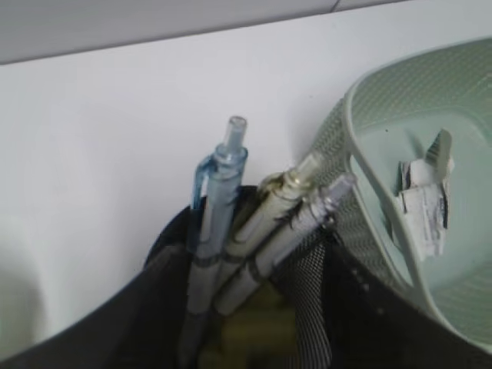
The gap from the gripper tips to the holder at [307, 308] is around 0.050 meters.
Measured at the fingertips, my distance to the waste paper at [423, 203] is 0.190 meters.
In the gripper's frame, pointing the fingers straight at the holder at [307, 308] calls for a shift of 0.023 meters right and 0.037 meters down.
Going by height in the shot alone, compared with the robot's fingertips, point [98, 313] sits lower.
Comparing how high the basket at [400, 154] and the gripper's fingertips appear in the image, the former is higher.
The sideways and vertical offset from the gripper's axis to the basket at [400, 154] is 0.116 meters right and 0.022 meters down.
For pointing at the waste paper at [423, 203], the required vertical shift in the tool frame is down.
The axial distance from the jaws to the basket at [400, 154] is 0.180 meters.
